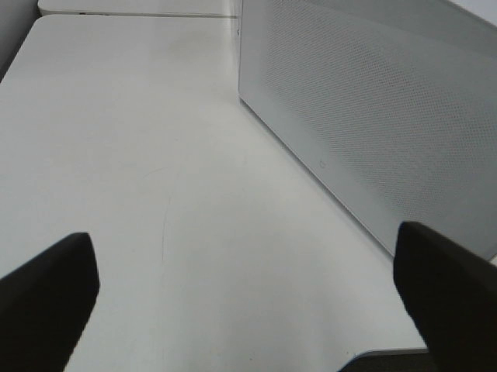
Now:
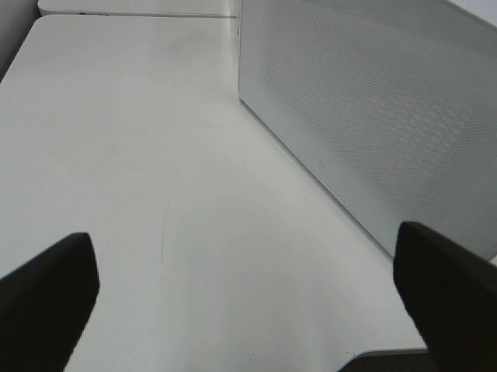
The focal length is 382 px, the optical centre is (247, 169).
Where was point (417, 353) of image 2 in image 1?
[417, 352]
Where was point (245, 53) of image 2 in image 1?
[246, 53]
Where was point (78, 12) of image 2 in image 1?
[78, 12]
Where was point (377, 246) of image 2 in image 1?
[377, 246]
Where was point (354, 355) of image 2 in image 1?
[354, 355]
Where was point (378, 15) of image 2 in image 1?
[379, 15]
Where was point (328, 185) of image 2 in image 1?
[329, 185]
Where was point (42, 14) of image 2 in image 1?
[42, 14]
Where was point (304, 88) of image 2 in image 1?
[305, 88]
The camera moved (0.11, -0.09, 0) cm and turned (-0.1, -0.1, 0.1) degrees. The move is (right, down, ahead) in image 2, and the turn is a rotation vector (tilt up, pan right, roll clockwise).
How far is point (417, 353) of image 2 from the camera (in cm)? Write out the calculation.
In image 1: (417, 352)
Lens distortion: small
Corrected for the turn = (417, 352) rotated by (0.1, 0.1, -0.1) degrees = (418, 351)
Parallax in y = 351 - 353 = -2 px, too small to triangulate
Depth ≈ 34.6 cm
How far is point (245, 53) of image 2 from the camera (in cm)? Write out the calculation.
In image 1: (246, 53)
Lens distortion: small
Corrected for the turn = (246, 53) rotated by (0.1, 0.1, -0.1) degrees = (246, 52)
Parallax in x = 246 - 245 = 1 px, too small to triangulate
Depth ≈ 47.2 cm
